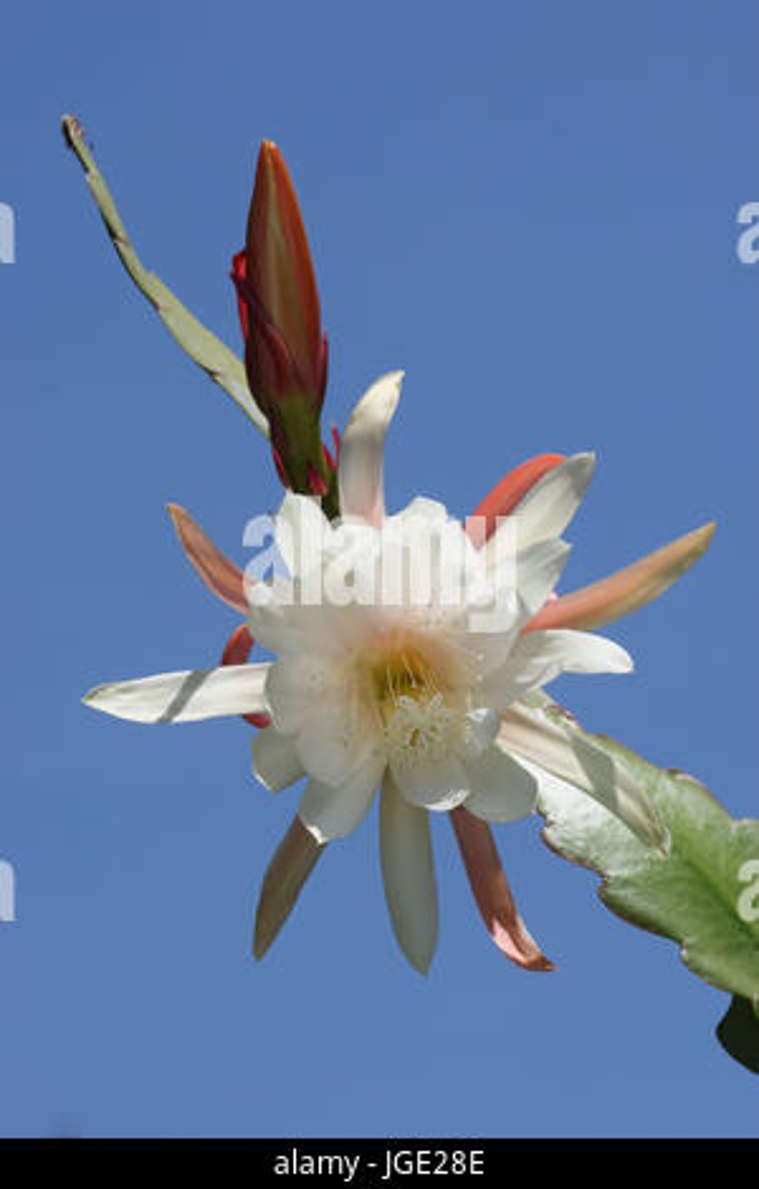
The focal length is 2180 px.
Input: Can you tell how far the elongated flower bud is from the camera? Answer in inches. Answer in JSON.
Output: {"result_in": 20.3}
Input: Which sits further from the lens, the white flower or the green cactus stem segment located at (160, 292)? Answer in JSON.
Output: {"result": "green cactus stem segment"}
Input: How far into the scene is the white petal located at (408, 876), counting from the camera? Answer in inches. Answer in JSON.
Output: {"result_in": 20.1}
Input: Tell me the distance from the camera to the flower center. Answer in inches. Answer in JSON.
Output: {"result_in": 20.0}
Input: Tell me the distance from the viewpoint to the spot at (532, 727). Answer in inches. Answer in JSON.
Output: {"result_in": 20.0}
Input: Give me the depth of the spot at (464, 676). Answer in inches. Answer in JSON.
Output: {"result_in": 20.0}
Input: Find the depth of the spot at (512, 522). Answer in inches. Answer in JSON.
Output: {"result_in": 19.9}
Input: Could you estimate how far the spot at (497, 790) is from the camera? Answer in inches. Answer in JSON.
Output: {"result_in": 19.7}
